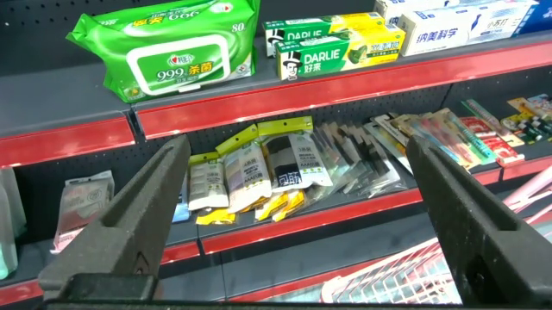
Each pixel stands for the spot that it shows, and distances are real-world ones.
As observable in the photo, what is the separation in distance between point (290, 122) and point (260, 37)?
319 millimetres

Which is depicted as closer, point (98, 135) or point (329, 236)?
point (98, 135)

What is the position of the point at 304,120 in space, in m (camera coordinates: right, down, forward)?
(0.081, -0.095, 0.780)

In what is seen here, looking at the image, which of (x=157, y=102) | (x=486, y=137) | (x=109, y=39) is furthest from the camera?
(x=486, y=137)

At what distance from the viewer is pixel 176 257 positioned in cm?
68.2

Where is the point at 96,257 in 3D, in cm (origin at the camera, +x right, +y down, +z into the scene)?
(-4.5, 2.6, 7.0)

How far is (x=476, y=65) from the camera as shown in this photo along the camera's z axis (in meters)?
0.447

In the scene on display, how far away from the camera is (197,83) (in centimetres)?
37.5

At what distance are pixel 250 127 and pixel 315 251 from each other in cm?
51.4

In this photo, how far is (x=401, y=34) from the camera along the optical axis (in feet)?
1.295

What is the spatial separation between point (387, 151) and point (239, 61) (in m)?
0.567

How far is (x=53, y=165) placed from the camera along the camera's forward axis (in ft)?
2.441

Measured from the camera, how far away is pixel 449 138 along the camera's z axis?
0.809 metres

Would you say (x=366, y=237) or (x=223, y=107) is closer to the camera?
(x=223, y=107)

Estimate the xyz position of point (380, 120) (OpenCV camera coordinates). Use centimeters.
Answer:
(32.4, -10.6, 86.2)

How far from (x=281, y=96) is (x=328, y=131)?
444mm

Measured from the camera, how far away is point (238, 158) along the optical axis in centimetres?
74.0

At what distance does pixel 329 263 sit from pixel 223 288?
36.4 cm

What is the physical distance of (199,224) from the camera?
0.698m

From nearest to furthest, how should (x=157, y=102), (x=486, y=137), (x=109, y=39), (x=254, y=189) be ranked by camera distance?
(x=109, y=39) → (x=157, y=102) → (x=254, y=189) → (x=486, y=137)

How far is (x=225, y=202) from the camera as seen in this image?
69.3 centimetres

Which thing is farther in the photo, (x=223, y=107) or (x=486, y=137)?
(x=486, y=137)

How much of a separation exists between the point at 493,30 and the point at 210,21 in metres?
0.445
